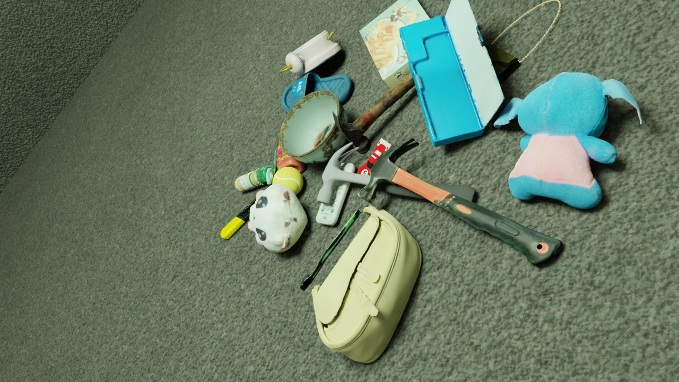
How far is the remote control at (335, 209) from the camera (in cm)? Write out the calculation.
Edge pixels: (347, 163), (324, 225)
Real size across the view ≈ 13.2 cm
Size in the image = sqrt((347 - 324)^2 + (225 - 163)^2) = 66 px
Focal length ≈ 490 px
Depth = focal length * real size / size in the image = 490 * 13.2 / 66 = 98.0 cm
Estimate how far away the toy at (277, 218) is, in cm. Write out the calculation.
Edge pixels: (276, 183), (276, 252)
Real size across the view ≈ 14.3 cm
Size in the image = 252 - 183 = 69 px
Depth = focal length * real size / size in the image = 490 * 14.3 / 69 = 101.6 cm
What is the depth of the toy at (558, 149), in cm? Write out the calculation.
Edge pixels: (494, 123), (642, 123)
Real size across the view ≈ 21.4 cm
Size in the image = 642 - 494 = 148 px
Depth = focal length * real size / size in the image = 490 * 21.4 / 148 = 70.9 cm
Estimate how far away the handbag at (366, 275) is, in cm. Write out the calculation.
Edge pixels: (406, 229), (330, 348)
Real size across the view ≈ 23.5 cm
Size in the image = sqrt((406 - 330)^2 + (348 - 229)^2) = 141 px
Depth = focal length * real size / size in the image = 490 * 23.5 / 141 = 81.7 cm
